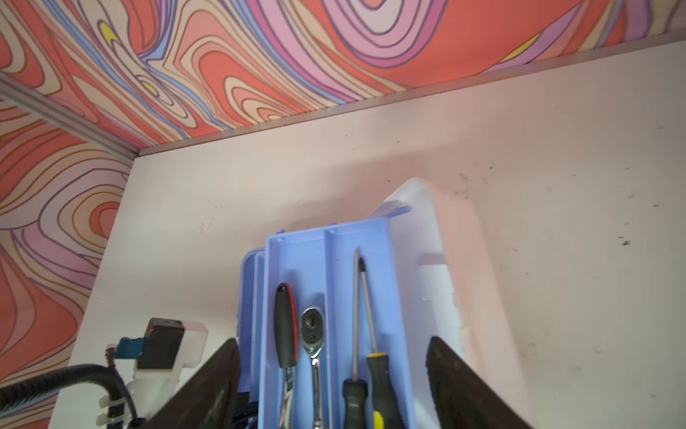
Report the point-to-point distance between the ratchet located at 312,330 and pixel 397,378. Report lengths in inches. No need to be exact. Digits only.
3
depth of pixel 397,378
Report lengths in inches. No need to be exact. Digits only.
8
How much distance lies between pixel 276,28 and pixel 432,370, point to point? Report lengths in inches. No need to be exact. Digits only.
18
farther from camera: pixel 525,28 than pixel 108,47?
no
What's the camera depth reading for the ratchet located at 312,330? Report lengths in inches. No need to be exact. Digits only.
9
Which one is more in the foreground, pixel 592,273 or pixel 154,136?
pixel 592,273
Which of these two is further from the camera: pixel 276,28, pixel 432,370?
pixel 276,28
